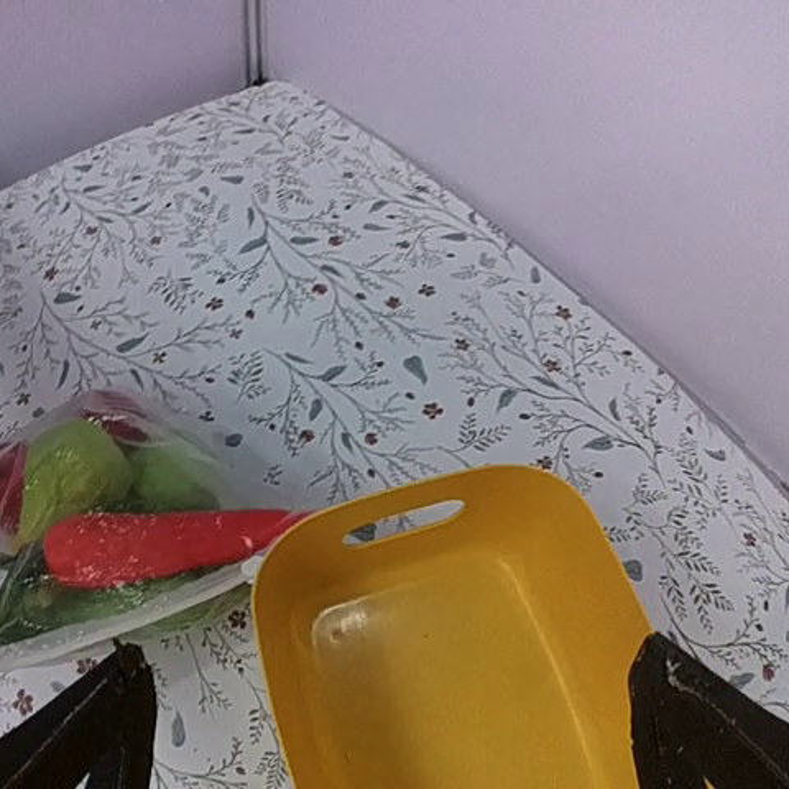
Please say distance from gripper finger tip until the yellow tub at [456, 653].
12.3 in

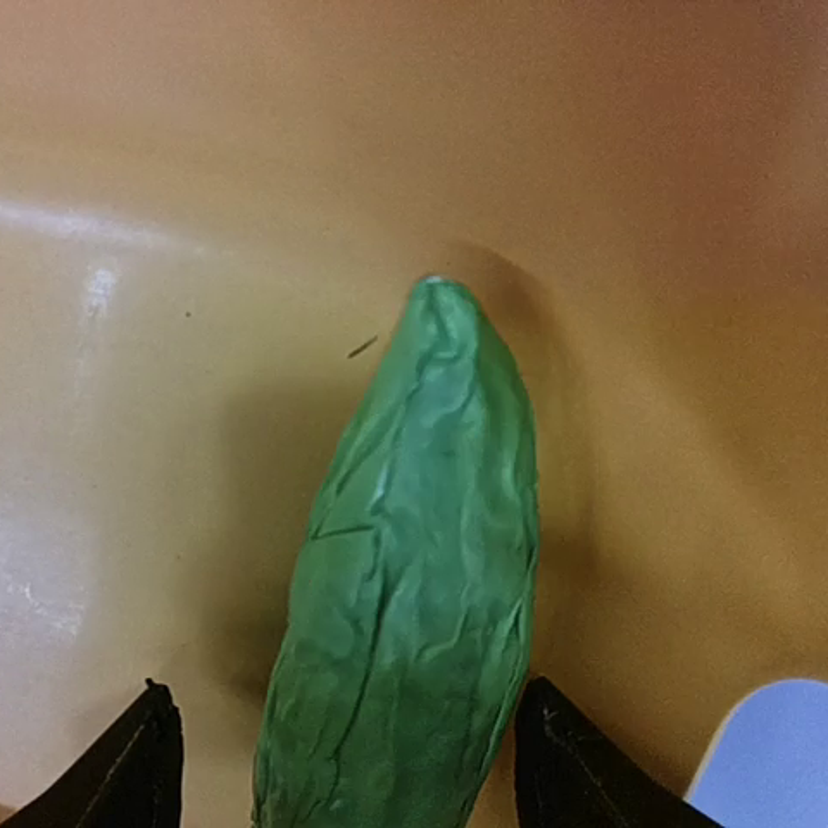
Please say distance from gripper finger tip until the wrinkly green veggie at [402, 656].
1.1 in

